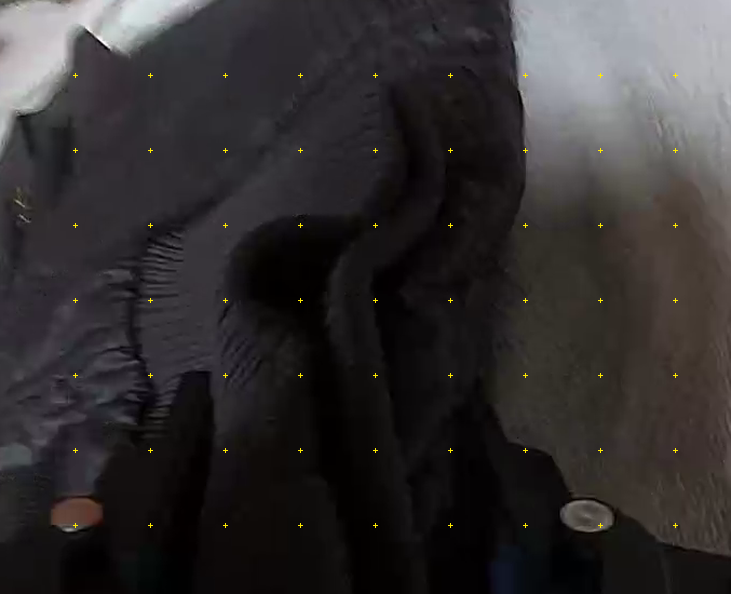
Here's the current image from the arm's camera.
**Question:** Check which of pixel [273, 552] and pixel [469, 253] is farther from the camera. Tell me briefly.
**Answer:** Checking pixel [273, 552] against pixel [469, 253], the farther from the camera turns out to be pixel [469, 253].

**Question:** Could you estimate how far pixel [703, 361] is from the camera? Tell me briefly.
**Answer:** Pixel [703, 361] lies at roughly 4.5 in from the camera.

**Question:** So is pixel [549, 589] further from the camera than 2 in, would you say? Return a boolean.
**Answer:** True

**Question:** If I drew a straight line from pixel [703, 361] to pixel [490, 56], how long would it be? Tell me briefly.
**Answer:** The vector from pixel [703, 361] to pixel [490, 56] has a length of 2.9 in.

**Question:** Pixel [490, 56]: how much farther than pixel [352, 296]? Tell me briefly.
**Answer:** The distance from the camera to pixel [490, 56] exceeds that to pixel [352, 296] by 1.0 in.

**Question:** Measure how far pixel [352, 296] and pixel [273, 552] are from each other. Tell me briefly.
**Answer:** The 3D distance between pixel [352, 296] and pixel [273, 552] comes to 1.5 in.

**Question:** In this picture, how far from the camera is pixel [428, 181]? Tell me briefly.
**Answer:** In this image, the depth of pixel [428, 181] is roughly 4.4 in.

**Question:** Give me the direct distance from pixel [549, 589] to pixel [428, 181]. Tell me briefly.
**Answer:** The real-world distance between pixel [549, 589] and pixel [428, 181] is approximately 2.7 in.

